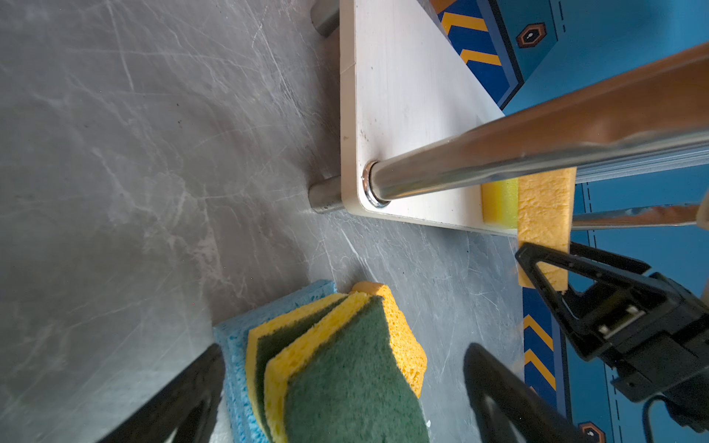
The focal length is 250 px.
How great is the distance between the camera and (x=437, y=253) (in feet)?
1.16

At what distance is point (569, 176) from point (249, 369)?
24.2 cm

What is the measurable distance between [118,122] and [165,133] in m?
0.02

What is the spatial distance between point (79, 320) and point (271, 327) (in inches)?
3.33

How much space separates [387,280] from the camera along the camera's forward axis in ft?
0.88

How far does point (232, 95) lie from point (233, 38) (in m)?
0.04

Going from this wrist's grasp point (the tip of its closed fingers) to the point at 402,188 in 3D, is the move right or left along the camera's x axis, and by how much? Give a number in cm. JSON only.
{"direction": "right", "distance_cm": 3.5}

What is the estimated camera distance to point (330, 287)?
175mm

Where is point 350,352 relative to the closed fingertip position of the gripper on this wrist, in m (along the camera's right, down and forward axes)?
(0.003, 0.008, 0.022)

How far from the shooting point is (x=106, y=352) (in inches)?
4.63

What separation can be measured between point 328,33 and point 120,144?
19.5 cm

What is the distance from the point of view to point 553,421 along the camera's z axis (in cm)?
6.1

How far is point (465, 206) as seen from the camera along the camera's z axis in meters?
0.27

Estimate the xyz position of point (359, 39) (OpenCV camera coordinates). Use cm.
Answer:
(1.0, -11.3, 16.8)

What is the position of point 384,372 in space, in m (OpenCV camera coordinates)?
(0.021, 0.077, 0.132)

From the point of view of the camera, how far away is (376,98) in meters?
0.17

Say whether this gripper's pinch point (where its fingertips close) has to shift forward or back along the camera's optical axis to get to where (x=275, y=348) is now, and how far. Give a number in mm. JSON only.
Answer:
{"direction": "forward", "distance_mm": 29}

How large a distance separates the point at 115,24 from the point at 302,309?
0.18 m

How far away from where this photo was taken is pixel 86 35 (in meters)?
0.12

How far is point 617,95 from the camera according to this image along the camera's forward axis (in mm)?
84

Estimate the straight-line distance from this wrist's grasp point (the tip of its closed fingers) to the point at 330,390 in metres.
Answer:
0.02

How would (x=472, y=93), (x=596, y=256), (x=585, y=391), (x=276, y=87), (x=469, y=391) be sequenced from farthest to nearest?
(x=585, y=391) → (x=472, y=93) → (x=596, y=256) → (x=276, y=87) → (x=469, y=391)

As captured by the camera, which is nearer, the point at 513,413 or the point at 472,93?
the point at 513,413

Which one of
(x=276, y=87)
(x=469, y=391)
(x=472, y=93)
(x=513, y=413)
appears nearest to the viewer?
(x=513, y=413)

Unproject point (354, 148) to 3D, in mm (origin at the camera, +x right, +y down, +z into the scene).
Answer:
(6, -40, 157)

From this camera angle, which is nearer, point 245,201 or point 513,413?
point 513,413
